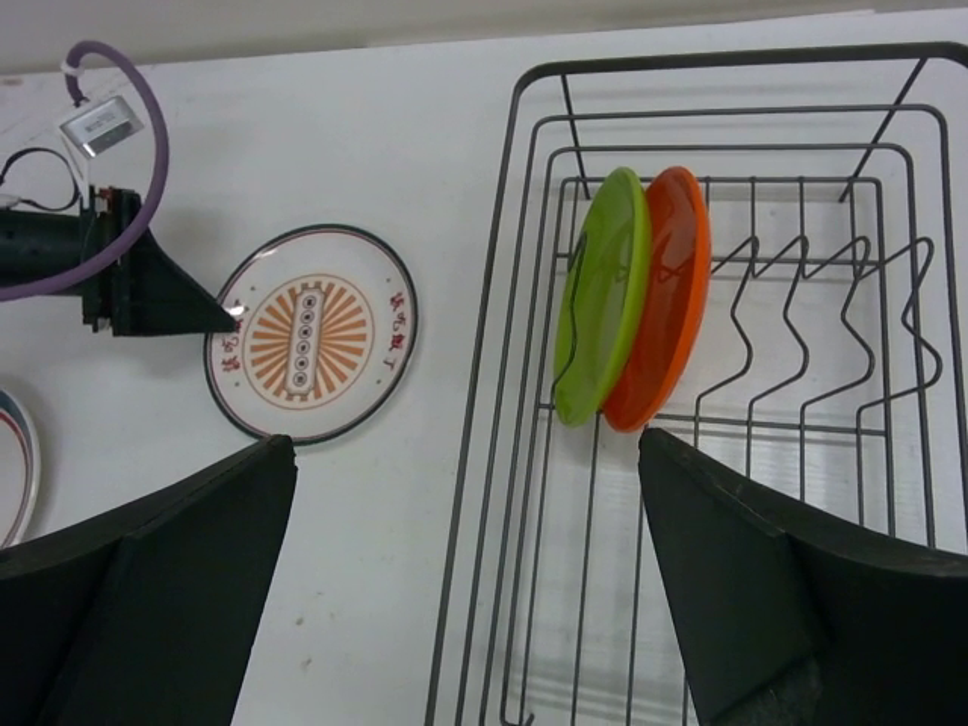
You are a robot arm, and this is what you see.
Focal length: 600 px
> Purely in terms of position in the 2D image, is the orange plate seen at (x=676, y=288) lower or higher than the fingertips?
In the 2D image, the orange plate seen at (x=676, y=288) appears higher than the fingertips.
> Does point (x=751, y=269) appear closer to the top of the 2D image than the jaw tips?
Yes.
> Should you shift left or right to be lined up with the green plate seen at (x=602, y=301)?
To reach the green plate seen at (x=602, y=301), the hand has to go right.
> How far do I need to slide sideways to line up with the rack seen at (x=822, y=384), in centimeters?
To line the gripper up with the rack seen at (x=822, y=384), it needs to move 22.0 cm right.
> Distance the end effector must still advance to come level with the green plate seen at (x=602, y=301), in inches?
Along the tool axis, the green plate seen at (x=602, y=301) sits beyond the tool tip by 6.1 in.
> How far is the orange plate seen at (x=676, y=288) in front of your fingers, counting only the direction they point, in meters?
The fingertips would come level with the orange plate seen at (x=676, y=288) after a forward move of 0.129 m.
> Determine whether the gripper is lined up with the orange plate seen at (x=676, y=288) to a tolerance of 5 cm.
No
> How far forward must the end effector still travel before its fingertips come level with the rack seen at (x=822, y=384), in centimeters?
The gripper's remaining advance to be level with the rack seen at (x=822, y=384) is 15.3 cm.
